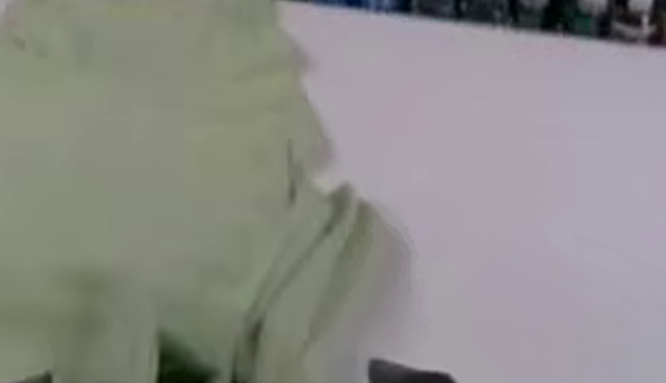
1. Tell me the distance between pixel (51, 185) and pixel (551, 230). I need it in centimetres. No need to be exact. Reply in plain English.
My estimate is 23 cm.
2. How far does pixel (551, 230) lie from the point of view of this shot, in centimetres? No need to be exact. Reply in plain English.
Somewhere near 39 cm.
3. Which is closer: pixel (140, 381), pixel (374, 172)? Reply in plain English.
That's pixel (140, 381).
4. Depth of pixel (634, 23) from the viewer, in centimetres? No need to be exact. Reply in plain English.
It's roughly 128 cm from the lens.
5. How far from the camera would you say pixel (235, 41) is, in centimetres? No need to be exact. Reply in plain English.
It's about 50 cm away.
